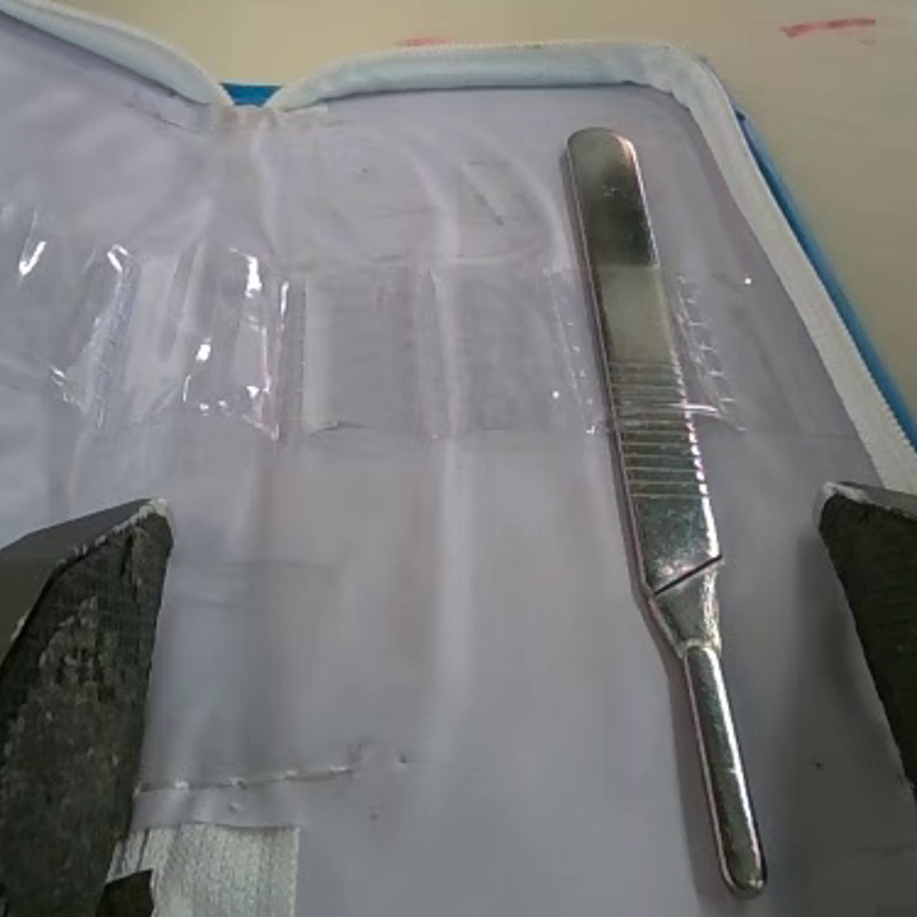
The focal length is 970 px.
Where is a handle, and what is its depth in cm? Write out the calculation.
Position in the image: (739, 847)
Endpoints: (699, 645), (749, 896)
Apparent size = sqrt((749 - 699)**2 + (896 - 645)**2) = 256 px
True size ~ 2.3 cm
Depth = focal length * true size / apparent size = 970 * 2.3 / 256 = 8.7 cm
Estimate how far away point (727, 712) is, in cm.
9.0
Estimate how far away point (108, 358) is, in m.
0.121
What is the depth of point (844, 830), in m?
0.083
